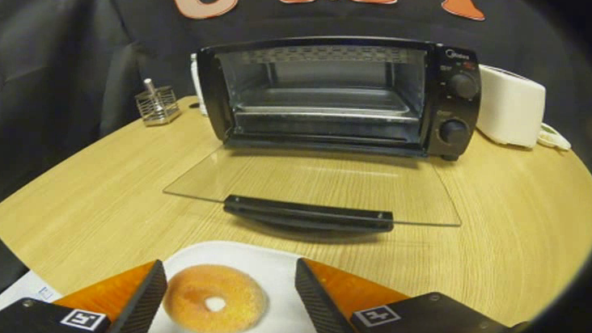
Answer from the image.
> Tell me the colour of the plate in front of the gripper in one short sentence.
The plate is white.
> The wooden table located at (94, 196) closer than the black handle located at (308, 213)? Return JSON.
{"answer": false}
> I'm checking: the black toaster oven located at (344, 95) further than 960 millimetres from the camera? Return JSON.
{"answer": false}
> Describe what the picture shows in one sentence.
A gripper is held over a white plate with a bagel-like ring of food on it, facing a black toaster oven with its glass door open on a light wooden table.
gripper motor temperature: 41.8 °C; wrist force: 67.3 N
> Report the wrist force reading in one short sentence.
The wrist force is 67.3 N.
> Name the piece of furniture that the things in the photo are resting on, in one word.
Table
